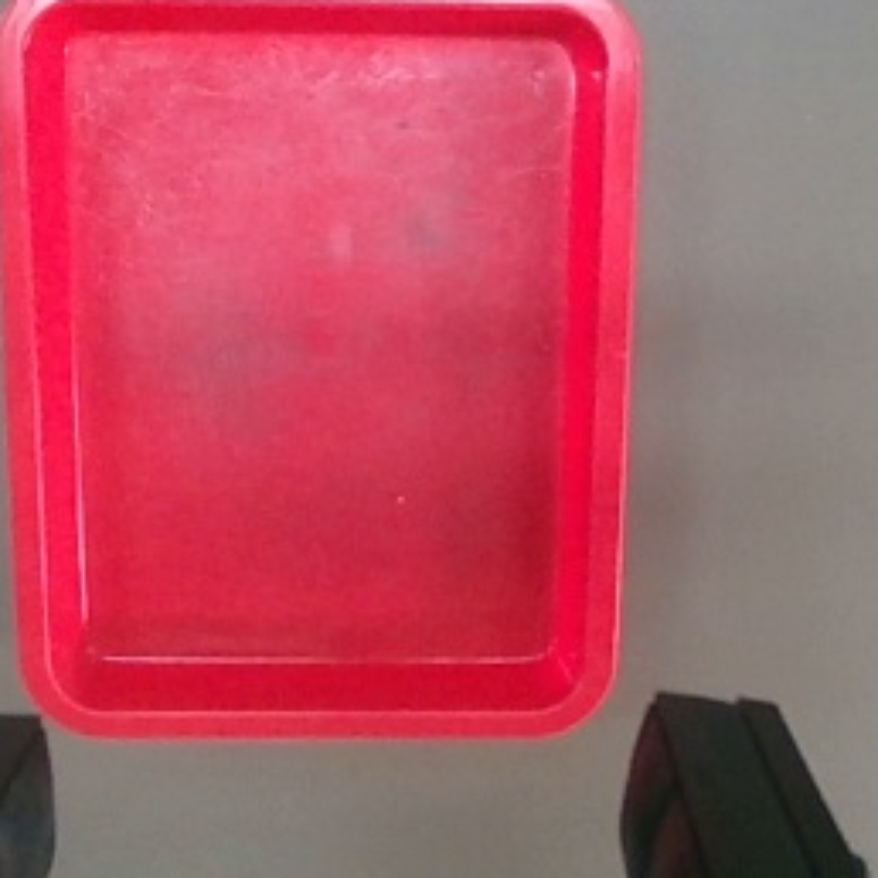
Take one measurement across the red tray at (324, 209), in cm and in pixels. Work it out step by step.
Actual span ~ 26.3 cm
Edges: (5, 353), (627, 353)
Span in pixels = 627 - 5 = 622 px
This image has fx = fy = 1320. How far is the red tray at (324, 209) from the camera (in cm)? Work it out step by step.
Distance from the camera = focal length * actual span / span in pixels = 1320 * 26.3 / 622 = 55.8 cm
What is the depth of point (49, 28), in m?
0.538
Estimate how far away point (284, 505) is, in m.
0.596
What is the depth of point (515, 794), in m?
0.625
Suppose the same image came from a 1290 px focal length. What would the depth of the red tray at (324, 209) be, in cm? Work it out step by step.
Distance from the camera = focal length * actual span / span in pixels = 1290 * 26.3 / 622 = 54.5 cm
